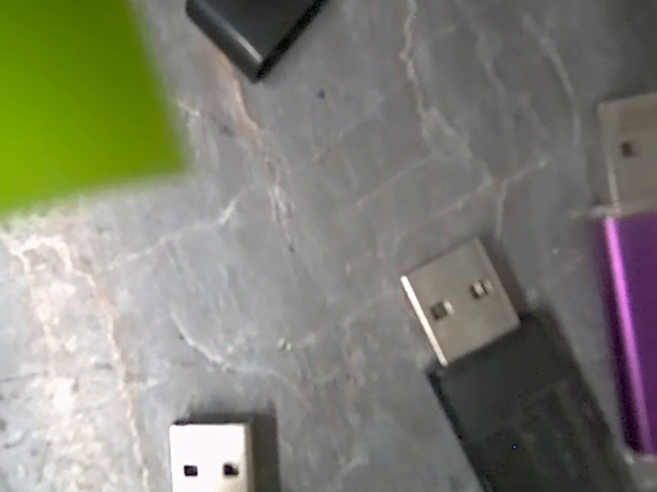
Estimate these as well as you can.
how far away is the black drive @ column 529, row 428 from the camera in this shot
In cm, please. 9.2 centimeters or so.
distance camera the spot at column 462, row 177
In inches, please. Somewhere near 3.9 inches.
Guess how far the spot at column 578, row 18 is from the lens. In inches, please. It's roughly 3.9 inches from the lens.
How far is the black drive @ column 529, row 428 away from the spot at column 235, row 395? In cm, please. That's roughly 4.3 centimeters.
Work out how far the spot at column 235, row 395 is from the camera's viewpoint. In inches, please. Roughly 4.0 inches.
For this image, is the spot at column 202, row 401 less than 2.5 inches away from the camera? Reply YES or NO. NO.
